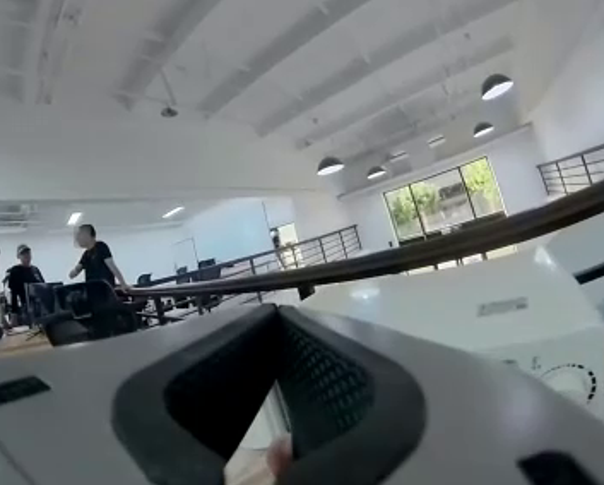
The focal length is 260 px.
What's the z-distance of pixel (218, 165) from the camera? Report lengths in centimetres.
448.5
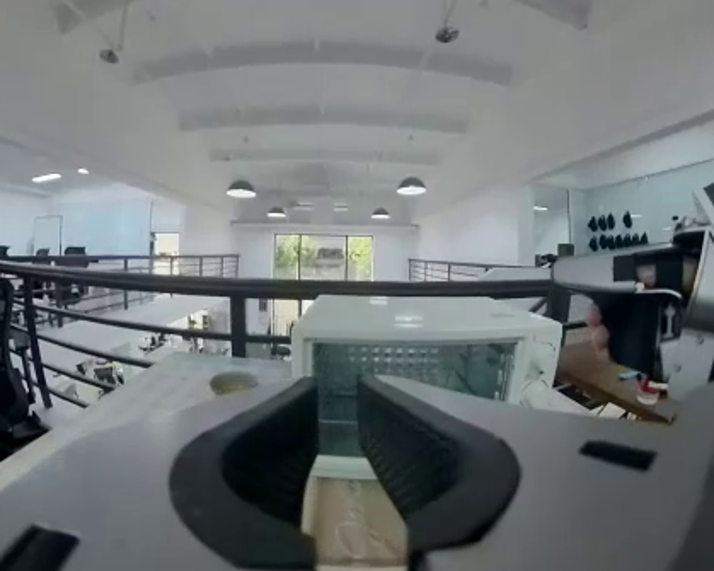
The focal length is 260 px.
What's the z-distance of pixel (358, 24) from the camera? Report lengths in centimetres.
199.7
